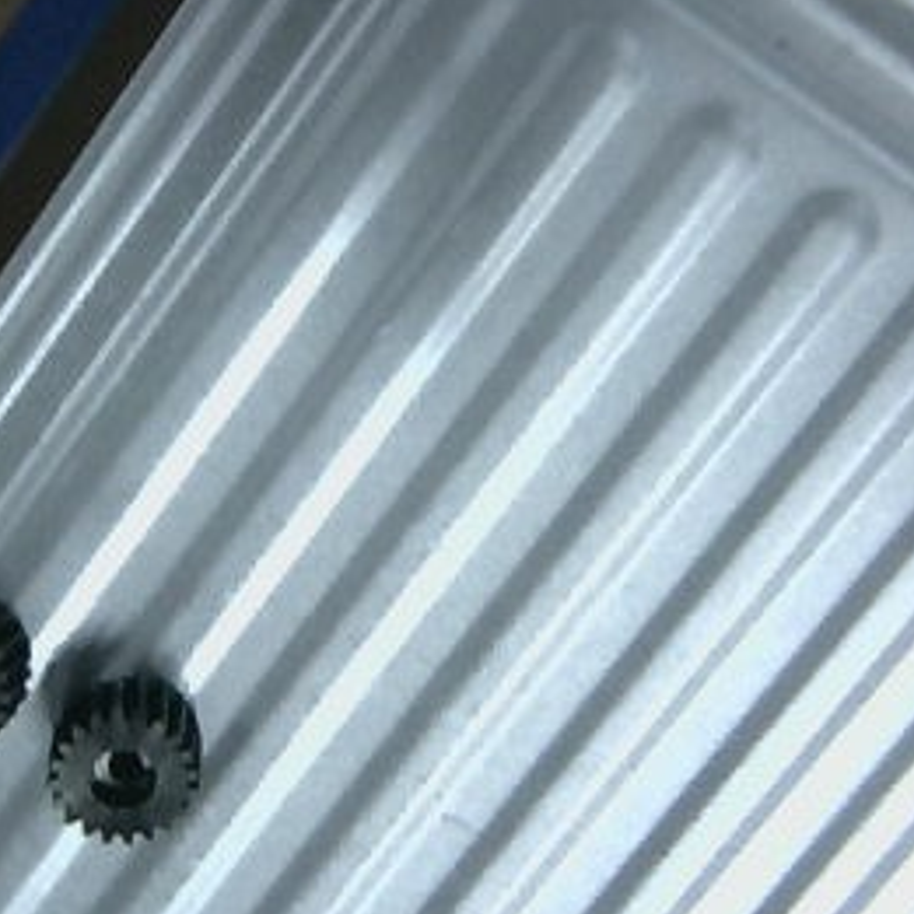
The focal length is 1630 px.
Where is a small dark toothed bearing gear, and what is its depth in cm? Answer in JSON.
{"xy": [124, 747], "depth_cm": 23.1}
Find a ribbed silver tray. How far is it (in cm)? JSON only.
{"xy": [716, 488], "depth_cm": 23.2}
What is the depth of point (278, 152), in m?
0.23
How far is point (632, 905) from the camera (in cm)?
24.4
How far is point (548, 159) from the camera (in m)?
0.22
